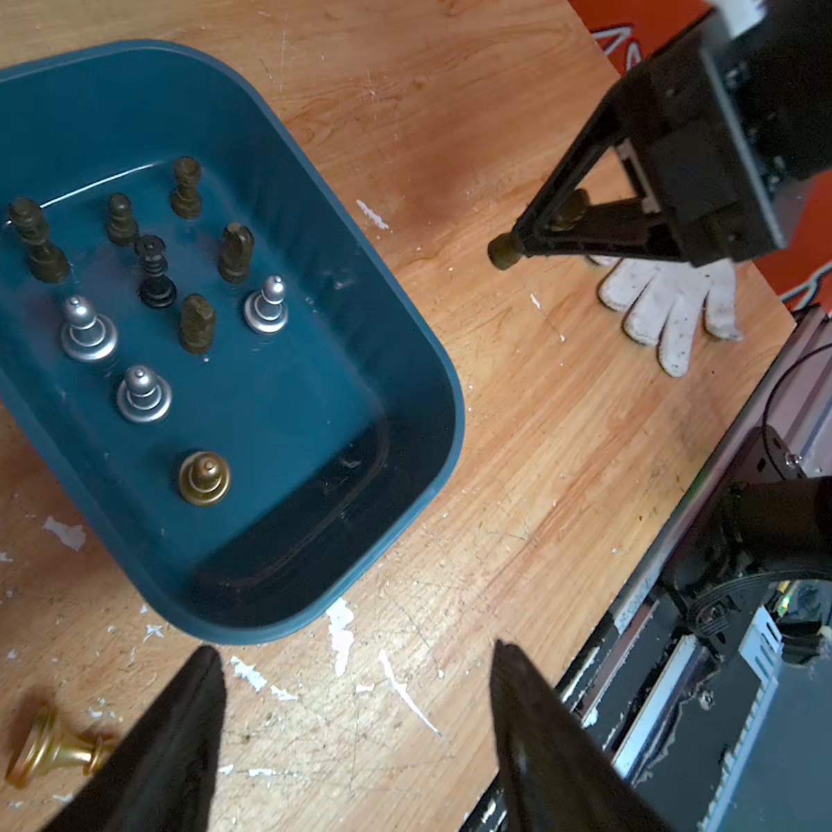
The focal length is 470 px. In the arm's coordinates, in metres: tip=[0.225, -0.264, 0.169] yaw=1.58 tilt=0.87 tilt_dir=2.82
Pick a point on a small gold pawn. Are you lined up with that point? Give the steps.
Small gold pawn: pixel (55, 749)
Going straight down, the gripper lands at: (269, 627)
Gap right in the picture ≈ -0.070 m
Gap up in the picture ≈ -0.041 m
Picture right, in the arm's axes = (cos(yaw), sin(yaw)) = (cos(1.58), sin(1.58)) = (-0.009, 1.000)
Picture up, in the arm's axes = (-sin(yaw), cos(yaw)) = (-1.000, -0.009)
Move = gap right × picture right + gap up × picture up = -0.070 × (-0.009, 1.000) + (-0.041) × (-1.000, -0.009) = (0.042, -0.070) m
New position = tip + move = (0.225, -0.264) + (0.042, -0.070) = (0.267, -0.334) m
Length of the move = √(0.042² + (-0.070)²) = 0.082 m
Lined up (within 0.02 m)? 0.082 ≥ 0.02, so no
